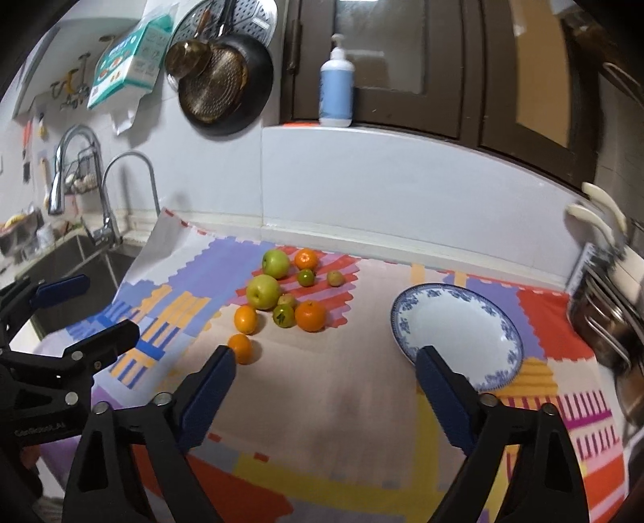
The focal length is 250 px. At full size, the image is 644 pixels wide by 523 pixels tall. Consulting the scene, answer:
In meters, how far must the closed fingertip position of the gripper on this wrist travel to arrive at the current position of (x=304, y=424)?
0.14

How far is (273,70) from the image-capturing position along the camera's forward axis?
1.043ft

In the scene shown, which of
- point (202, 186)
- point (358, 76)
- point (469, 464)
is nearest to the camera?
point (469, 464)

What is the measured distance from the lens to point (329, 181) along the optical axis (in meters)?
0.43

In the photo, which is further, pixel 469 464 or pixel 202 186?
pixel 202 186

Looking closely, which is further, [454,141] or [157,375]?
[454,141]

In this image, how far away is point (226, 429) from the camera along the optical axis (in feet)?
0.64

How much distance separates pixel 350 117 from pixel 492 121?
28.3 cm

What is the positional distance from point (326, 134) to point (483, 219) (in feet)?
1.05

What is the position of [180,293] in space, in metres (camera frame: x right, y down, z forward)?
(-0.242, 0.028, 0.365)

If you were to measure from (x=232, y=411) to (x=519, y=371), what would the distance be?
0.35 meters

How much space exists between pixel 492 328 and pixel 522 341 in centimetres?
6.7

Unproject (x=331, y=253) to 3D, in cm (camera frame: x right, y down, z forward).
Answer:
(1.1, -4.5, 47.9)

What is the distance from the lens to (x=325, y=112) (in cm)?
36.6

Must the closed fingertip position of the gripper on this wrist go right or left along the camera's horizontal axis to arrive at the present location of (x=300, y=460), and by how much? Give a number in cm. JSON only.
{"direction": "left", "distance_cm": 2.3}

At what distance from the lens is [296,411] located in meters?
0.22

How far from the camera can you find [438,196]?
15.30 inches

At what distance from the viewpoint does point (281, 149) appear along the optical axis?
1.346ft

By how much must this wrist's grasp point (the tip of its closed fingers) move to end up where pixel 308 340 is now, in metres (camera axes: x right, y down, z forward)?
(-0.023, 0.044, 0.177)

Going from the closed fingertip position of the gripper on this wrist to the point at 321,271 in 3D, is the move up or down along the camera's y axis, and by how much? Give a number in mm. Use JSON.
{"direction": "up", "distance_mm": 46}

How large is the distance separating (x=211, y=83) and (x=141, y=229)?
480 mm

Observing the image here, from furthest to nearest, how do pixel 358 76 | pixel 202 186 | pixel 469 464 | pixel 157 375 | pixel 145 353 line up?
1. pixel 202 186
2. pixel 358 76
3. pixel 145 353
4. pixel 157 375
5. pixel 469 464

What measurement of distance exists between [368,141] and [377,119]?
3.30 inches

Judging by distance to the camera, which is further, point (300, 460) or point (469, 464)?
point (300, 460)

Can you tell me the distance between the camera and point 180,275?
408 mm

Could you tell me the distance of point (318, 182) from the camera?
1.412 feet

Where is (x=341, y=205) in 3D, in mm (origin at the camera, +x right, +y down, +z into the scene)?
(30, -132, 446)
